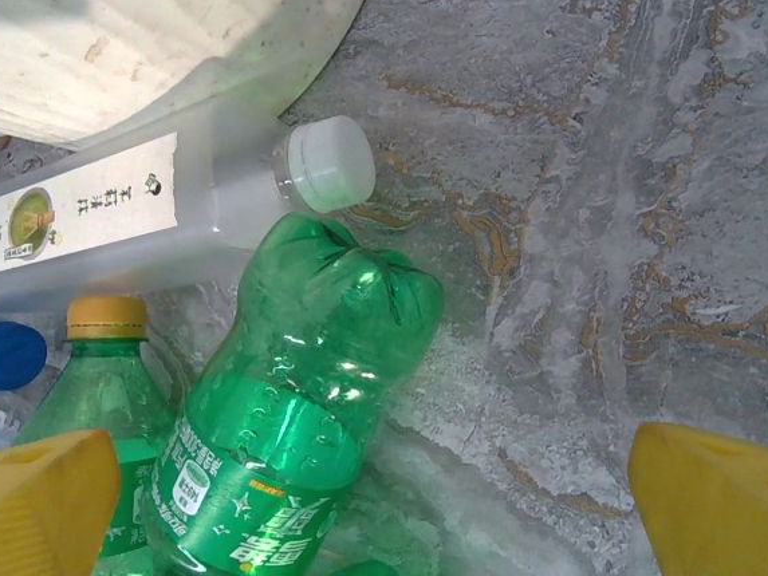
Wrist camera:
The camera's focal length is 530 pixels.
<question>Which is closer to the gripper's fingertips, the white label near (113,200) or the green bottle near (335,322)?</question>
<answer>the green bottle</answer>
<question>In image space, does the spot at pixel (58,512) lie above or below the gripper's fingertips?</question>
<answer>below</answer>
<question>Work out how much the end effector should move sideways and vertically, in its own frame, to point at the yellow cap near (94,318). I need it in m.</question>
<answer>left: 0.109m and down: 0.038m</answer>
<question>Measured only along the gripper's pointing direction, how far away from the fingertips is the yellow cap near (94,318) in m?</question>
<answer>0.106m</answer>
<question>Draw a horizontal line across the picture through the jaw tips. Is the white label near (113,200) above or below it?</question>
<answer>above</answer>
